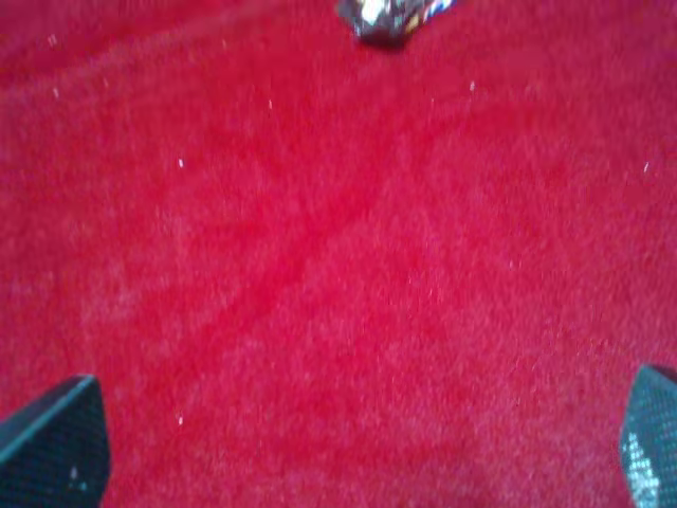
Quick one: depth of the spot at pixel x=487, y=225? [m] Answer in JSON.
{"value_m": 0.336}

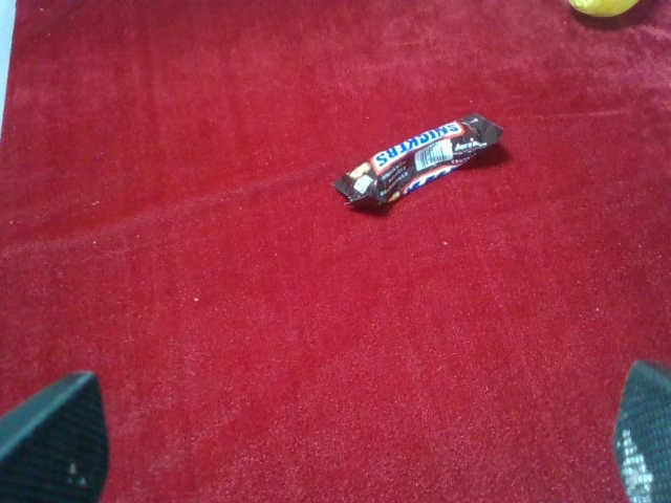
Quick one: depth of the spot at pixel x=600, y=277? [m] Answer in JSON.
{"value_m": 0.403}

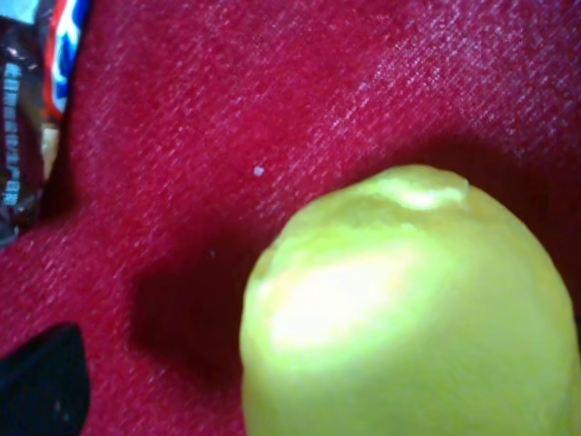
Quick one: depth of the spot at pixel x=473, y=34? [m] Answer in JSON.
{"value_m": 0.120}

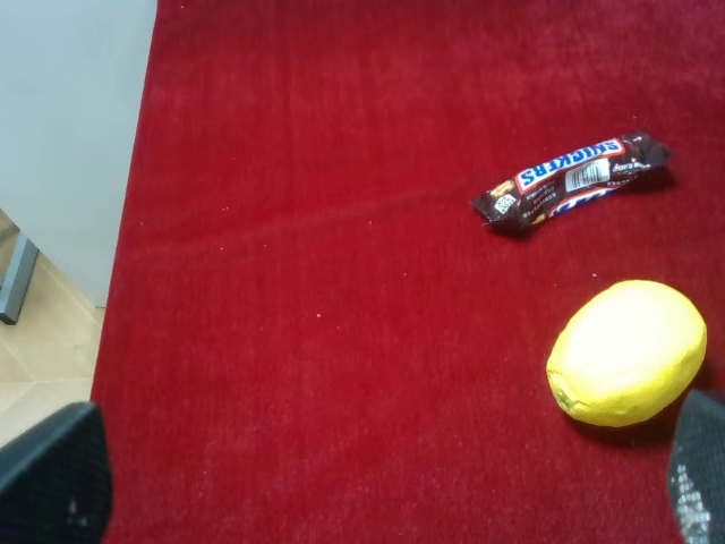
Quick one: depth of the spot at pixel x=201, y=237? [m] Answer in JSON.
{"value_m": 0.451}

